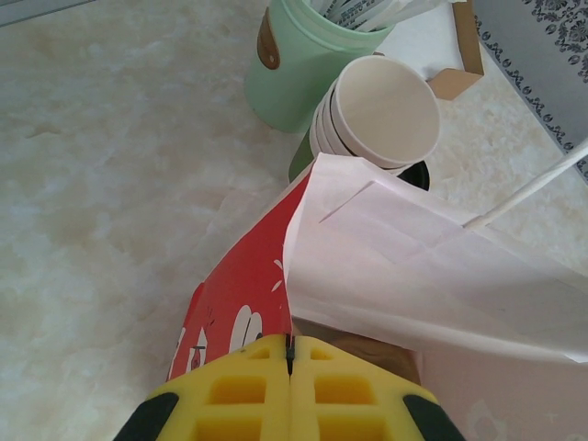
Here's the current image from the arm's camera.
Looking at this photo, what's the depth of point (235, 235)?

363 mm

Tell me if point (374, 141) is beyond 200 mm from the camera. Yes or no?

yes

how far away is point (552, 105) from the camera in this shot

602 mm

